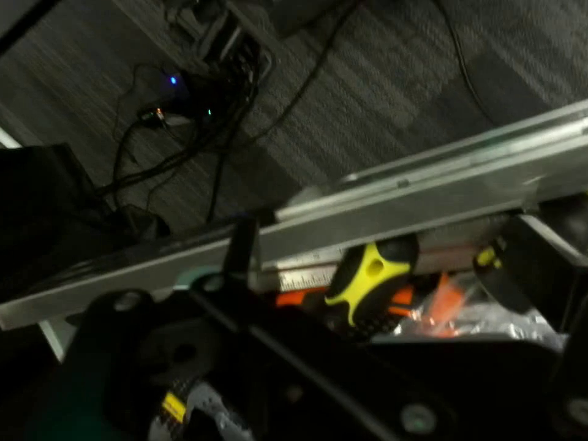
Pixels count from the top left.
Input: Tell me the depth offset from point <352, 403> to point <567, 312>.
Output: roughly 48 millimetres
Input: How much farther from the camera is point <107, 180> than point <451, 124>?
Output: roughly 387 millimetres
Input: In terms of distance from the camera, does point <171, 338> exceed point <250, 162>? Write 1 for yes and 0 for no.
Output: 0
Input: Say the depth of point <94, 160>.
Output: roughly 1365 millimetres
Input: Distance of point <107, 180> relative to point <352, 403>?
Output: roughly 1420 millimetres
Input: Please determine how far apart point <451, 124> and point <171, 338> are.
Output: roughly 984 millimetres
